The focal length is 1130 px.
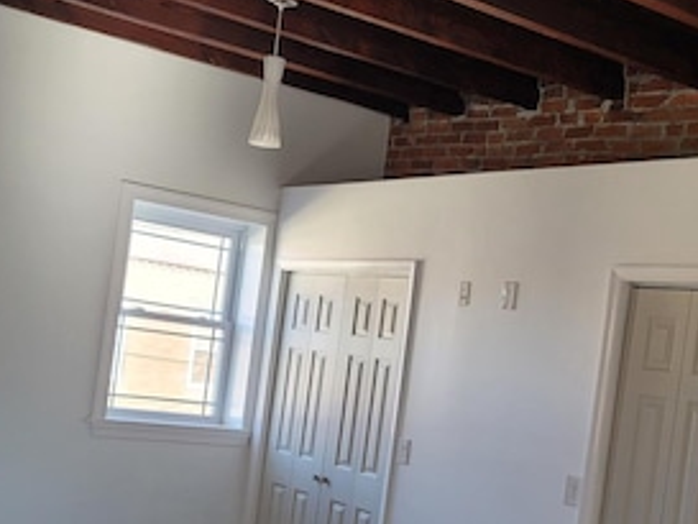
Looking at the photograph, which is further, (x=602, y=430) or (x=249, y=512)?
(x=249, y=512)

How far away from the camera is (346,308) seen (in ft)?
19.2

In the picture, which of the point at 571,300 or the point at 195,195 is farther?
the point at 195,195

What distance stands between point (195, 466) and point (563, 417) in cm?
241

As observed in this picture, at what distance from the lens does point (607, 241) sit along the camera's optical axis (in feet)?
14.5

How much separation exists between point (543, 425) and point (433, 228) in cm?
120

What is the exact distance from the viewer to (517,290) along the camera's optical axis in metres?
4.78

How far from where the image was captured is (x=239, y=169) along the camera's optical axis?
20.3ft

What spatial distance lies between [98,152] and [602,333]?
2.74 meters

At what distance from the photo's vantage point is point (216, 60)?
6.01 m

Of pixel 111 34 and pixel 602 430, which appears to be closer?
pixel 602 430

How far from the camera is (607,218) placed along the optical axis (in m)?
4.43

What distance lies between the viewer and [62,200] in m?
5.67

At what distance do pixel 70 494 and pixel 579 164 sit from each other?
9.77ft

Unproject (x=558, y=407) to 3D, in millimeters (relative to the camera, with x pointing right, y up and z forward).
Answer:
(840, -582, 4469)

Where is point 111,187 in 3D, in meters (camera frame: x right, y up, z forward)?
(-1.18, 0.36, 5.80)

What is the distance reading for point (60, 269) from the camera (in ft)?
18.6

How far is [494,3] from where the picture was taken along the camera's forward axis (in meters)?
4.11

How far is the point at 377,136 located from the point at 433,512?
243cm

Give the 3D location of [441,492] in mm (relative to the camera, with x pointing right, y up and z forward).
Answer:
(413, -1032, 4997)

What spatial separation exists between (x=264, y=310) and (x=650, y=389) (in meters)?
2.68
